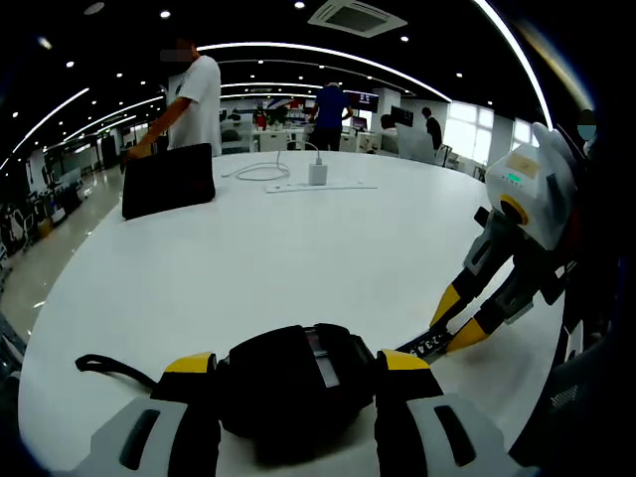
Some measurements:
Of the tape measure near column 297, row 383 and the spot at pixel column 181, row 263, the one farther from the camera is the spot at pixel column 181, row 263.
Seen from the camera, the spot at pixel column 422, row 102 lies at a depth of 4.40 m.
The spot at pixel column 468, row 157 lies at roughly 3.67 m from the camera.
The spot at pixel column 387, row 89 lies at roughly 4.44 m from the camera.
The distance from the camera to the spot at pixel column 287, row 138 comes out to 2.96 m.
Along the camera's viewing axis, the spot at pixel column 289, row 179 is 0.55 m out.
